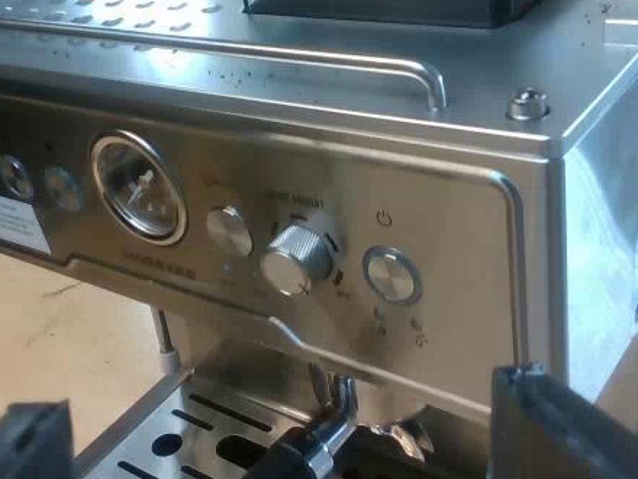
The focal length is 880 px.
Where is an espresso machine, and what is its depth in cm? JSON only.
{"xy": [384, 138], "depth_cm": 23.0}
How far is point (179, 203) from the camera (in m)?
0.300
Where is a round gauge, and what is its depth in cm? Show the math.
Pixel: (139, 190)
Endpoints: (106, 136), (169, 243)
Size in the image = sqrt((169 - 106)**2 + (243 - 136)**2) = 124 px
True size ~ 4.3 cm
Distance from the camera = focal length * true size / size in the image = 880 * 4.3 / 124 = 30.5 cm
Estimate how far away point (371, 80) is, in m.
0.243
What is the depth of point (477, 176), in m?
0.219
